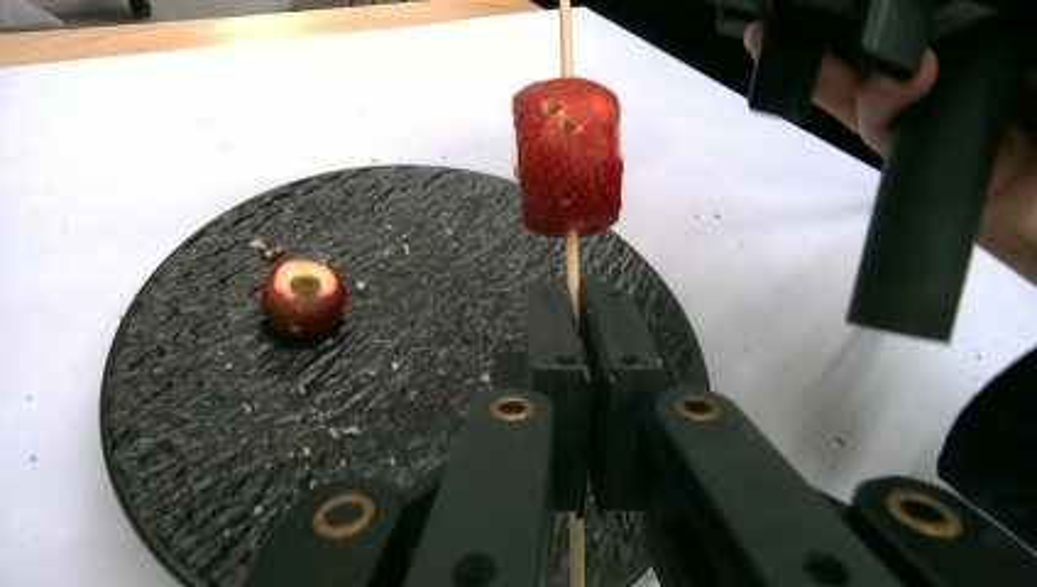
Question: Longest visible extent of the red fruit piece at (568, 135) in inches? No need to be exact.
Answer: The actual length of the red fruit piece at (568, 135) is close to 1 inch.

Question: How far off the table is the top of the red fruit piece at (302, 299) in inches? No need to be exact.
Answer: Measured up from the table, the highest point of the red fruit piece at (302, 299) is at 1 inch.

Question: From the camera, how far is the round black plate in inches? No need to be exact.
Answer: The round black plate appears at a camera distance of 6 inches.

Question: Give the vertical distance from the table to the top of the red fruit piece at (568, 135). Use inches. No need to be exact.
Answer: Measured up from the table, the highest point of the red fruit piece at (568, 135) is at 5 inches.

